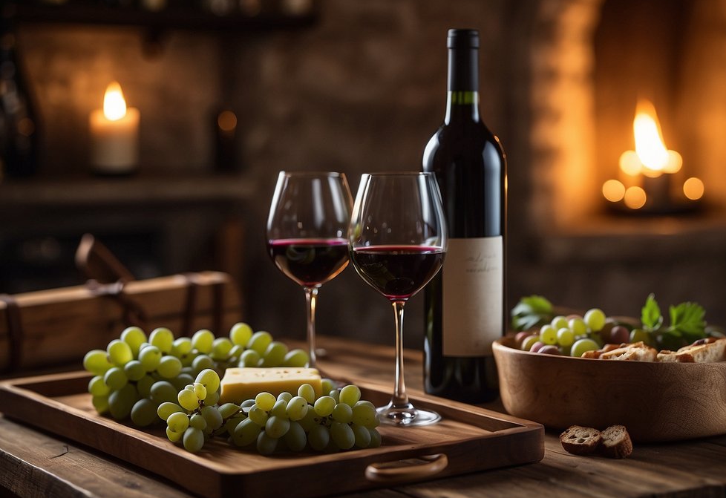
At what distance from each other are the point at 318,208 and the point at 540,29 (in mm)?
2485

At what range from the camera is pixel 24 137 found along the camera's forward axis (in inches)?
111

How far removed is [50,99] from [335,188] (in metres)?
2.00

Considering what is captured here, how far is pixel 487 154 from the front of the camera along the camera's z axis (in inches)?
45.5

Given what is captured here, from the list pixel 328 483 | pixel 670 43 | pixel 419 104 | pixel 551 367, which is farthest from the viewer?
pixel 670 43

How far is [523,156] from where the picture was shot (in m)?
3.56

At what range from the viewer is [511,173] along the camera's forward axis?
140 inches

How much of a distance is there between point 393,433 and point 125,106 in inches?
81.6

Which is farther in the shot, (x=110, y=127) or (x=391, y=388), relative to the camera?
(x=110, y=127)

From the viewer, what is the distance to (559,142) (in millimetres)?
3635

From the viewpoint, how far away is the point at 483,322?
1.16 meters

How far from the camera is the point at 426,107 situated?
11.4 feet

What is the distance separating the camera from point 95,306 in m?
1.52

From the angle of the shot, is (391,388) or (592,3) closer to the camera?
(391,388)

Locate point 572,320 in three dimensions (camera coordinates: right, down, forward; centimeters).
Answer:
(24, 8, 117)

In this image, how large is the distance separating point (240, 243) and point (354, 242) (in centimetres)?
218

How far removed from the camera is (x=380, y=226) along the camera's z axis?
1.02 meters

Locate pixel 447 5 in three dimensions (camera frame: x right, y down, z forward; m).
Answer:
(0.28, -0.81, 3.49)

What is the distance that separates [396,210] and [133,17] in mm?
2037

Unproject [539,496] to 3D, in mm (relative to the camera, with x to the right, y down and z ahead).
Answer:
(143, 201, 850)

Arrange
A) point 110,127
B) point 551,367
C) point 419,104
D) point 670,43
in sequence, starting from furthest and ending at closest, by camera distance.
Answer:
1. point 670,43
2. point 419,104
3. point 110,127
4. point 551,367

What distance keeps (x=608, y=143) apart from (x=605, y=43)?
15.2 inches

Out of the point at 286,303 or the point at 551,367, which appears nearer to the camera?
the point at 551,367
